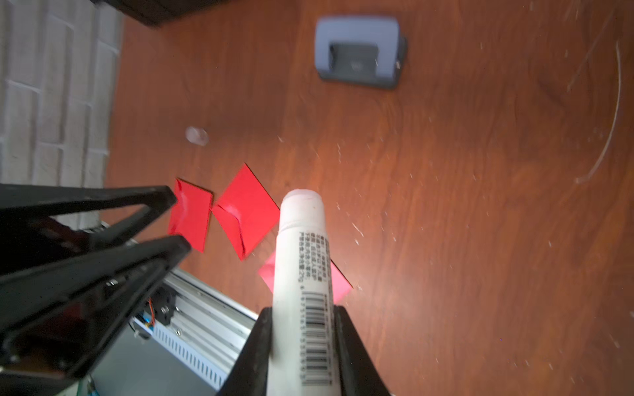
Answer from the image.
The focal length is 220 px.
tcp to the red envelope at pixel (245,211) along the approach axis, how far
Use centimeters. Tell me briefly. Approximately 25.1 centimeters.
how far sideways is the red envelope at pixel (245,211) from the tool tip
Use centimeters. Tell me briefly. Should be 10.2 centimeters left.
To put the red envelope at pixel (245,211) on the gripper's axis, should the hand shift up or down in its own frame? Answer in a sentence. Move down.
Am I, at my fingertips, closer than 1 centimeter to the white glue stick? no
